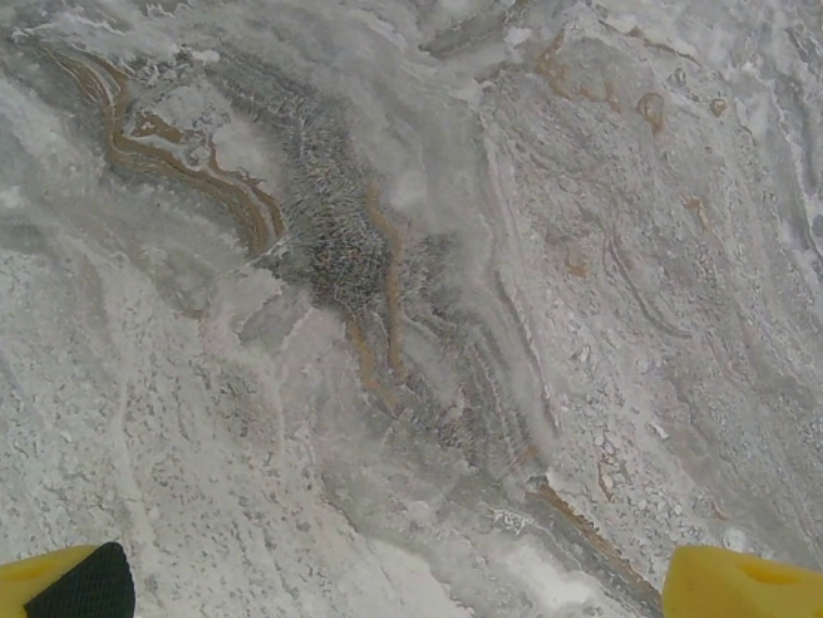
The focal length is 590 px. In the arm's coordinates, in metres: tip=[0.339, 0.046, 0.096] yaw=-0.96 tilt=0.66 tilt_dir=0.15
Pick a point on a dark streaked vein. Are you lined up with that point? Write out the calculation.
Dark streaked vein: at (335, 253)
Going straight down, the gripper lands at: (302, 513)
Gap right in the picture ≈ 0.008 m
Gap up in the picture ≈ 0.078 m
Picture right, in the arm's axes = (cos(yaw), sin(yaw)) = (cos(-0.96), sin(-0.96)) = (0.574, -0.819)
Picture up, in the arm's axes = (-sin(yaw), cos(yaw)) = (0.819, 0.574)
Move = gap right · picture right + gap up · picture up = 0.008 · (0.574, -0.819) + 0.078 · (0.819, 0.574) = (0.068, 0.038) m
Goal = tip + move = (0.339, 0.046) + (0.068, 0.038) = (0.407, 0.084) m
Length of the move = √(0.068² + 0.038²) = 0.078 m
Lined up (within 0.02 m)? 0.078 ≥ 0.02, so no
